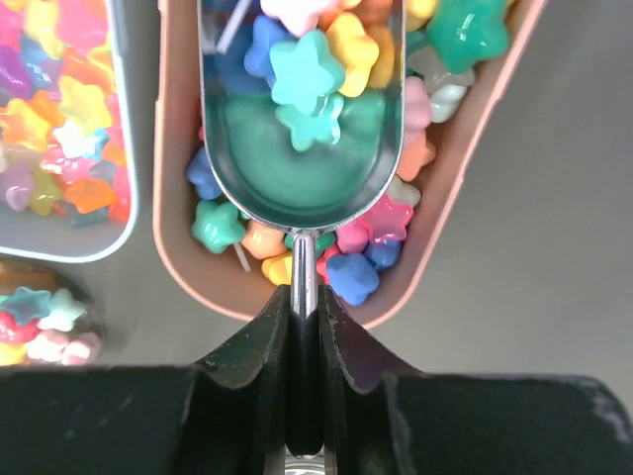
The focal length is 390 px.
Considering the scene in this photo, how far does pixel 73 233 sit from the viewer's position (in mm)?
170

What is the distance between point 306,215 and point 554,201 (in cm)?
11.9

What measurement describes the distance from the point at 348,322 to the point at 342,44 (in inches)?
3.17

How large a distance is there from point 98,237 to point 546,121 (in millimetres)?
194

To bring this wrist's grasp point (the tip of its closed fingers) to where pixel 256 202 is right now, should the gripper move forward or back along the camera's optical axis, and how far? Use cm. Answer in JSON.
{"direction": "back", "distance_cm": 2.9}

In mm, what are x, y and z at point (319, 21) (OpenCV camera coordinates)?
(1, -65, 113)

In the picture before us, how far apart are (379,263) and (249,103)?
82 millimetres

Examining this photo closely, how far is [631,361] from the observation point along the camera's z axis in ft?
0.695

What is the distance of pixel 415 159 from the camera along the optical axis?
0.149 metres

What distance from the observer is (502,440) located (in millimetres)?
31

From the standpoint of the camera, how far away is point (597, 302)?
0.194 meters

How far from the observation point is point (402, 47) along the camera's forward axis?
10.6cm

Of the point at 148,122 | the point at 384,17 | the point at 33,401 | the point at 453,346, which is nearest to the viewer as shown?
the point at 33,401

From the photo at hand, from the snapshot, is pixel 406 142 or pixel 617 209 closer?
pixel 406 142

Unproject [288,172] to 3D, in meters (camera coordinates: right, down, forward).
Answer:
(-0.009, -0.021, 0.122)

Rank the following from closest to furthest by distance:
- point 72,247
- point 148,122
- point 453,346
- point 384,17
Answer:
point 384,17 < point 148,122 < point 72,247 < point 453,346

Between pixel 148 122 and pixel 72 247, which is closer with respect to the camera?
pixel 148 122

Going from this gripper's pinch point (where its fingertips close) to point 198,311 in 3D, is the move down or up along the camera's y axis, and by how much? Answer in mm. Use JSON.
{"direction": "down", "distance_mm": 20}

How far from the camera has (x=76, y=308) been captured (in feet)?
0.714

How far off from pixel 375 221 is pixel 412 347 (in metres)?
0.101

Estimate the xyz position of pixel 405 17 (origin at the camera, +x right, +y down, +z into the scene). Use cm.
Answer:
(2.4, -6.1, 10.4)

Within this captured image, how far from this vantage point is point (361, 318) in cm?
16.2

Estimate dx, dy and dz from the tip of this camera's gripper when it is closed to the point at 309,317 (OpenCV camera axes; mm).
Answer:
(2, 2, -36)

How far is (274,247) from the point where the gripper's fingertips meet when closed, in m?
0.033

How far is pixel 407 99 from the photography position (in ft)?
0.413

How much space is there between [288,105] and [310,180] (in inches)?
0.94

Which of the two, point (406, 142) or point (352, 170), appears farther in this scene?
point (406, 142)
